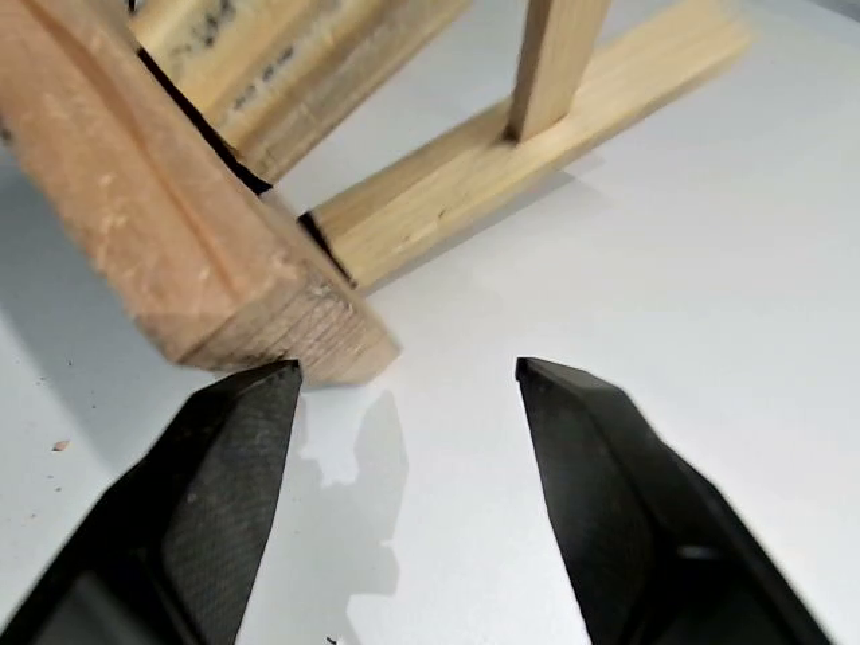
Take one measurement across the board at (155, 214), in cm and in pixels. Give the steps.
Physical size ~ 3.3 cm
Opposite edges: (94, 265), (222, 160)
Apparent size = sqrt((222 - 94)**2 + (265 - 160)**2) = 166 px
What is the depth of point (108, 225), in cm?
8.2
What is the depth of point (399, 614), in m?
0.136
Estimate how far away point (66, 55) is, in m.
0.085
